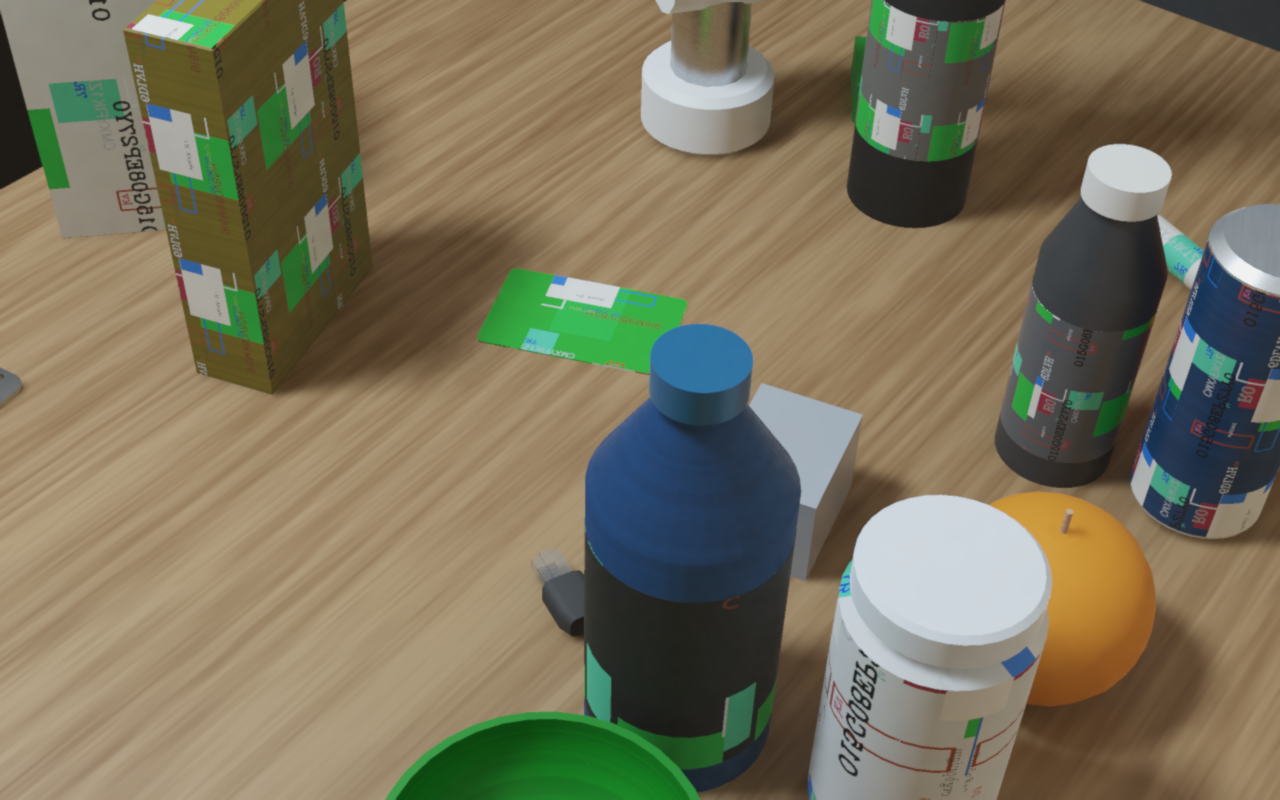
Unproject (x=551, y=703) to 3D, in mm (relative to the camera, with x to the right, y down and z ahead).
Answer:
(-32, 110, 604)

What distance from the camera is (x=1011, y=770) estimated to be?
1.931ft

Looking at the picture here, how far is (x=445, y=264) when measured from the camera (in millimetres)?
786

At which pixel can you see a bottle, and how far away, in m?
(690, 561), 0.494 m

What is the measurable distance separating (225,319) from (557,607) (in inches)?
7.69

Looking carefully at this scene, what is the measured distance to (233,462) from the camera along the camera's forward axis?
688 millimetres

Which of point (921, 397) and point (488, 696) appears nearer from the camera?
point (488, 696)

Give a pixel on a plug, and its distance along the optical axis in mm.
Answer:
(561, 590), 625 mm

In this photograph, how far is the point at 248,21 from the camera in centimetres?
61.7

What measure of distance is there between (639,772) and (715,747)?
0.03 m

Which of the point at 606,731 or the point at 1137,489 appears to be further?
the point at 1137,489

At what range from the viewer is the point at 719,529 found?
49.3 centimetres

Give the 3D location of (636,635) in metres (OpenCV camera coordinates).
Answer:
(-0.001, 0.074, 0.524)

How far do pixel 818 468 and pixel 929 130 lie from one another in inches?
8.55

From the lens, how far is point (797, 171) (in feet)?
2.78

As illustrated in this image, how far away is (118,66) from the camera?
73.5 cm

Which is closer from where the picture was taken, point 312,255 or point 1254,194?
point 312,255

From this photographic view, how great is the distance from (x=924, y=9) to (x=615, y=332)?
0.650 feet

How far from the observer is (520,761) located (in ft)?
1.82
